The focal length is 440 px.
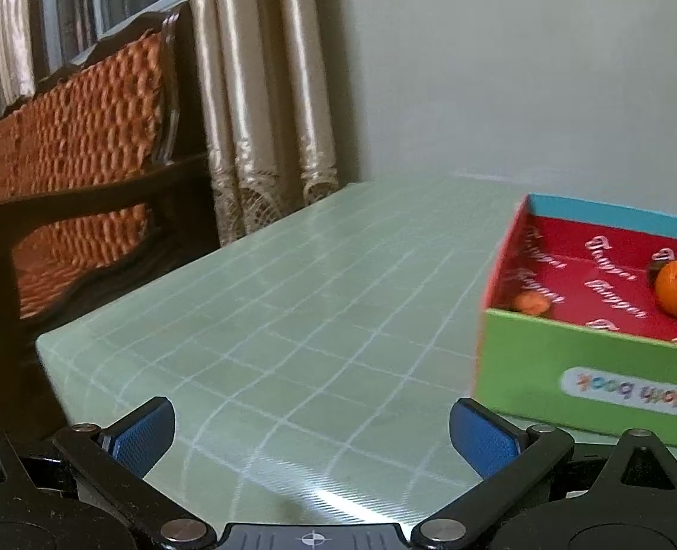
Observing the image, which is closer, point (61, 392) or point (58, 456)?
point (58, 456)

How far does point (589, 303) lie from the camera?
0.983ft

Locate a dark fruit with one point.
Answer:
(659,264)

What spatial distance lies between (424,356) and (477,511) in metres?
0.201

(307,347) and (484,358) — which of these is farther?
(307,347)

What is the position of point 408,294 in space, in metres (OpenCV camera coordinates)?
(0.055, 0.015, 0.341)

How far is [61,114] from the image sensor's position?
101.5 centimetres

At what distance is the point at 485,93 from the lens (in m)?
0.604

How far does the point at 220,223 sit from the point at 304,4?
40.2cm

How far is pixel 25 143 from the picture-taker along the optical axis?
1.192m

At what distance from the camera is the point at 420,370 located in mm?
250

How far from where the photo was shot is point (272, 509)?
0.591 ft

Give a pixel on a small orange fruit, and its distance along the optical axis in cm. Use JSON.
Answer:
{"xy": [529, 302], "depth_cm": 25.6}

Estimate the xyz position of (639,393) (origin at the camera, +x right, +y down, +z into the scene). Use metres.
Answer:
(0.141, 0.053, 0.166)

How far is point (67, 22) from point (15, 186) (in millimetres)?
785

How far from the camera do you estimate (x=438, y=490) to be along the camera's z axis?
0.166 m

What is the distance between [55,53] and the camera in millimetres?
1426

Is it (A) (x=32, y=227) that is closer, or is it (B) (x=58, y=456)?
(B) (x=58, y=456)

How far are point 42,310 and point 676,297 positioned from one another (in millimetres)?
808
